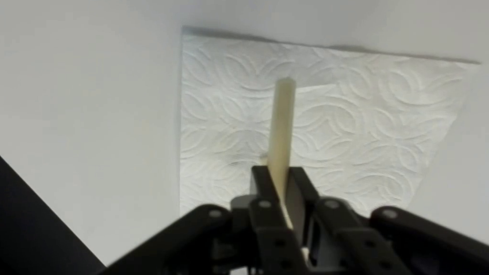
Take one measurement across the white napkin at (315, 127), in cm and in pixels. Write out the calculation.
Physical span ≈ 18.0 cm
Opposite edges: (181, 124), (447, 130)
Span in the image = √((447 - 181)² + (130 - 124)²) = 266 px
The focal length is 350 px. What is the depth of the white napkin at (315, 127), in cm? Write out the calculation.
Depth = focal length · physical span / span in the image = 350 · 18.0 / 266 = 23.7 cm
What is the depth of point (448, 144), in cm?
24.1
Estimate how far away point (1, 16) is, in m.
0.221
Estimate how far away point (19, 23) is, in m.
0.222
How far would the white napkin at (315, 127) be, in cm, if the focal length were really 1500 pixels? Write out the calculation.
Depth = focal length · physical span / span in the image = 1500 · 18.0 / 266 = 101.5 cm
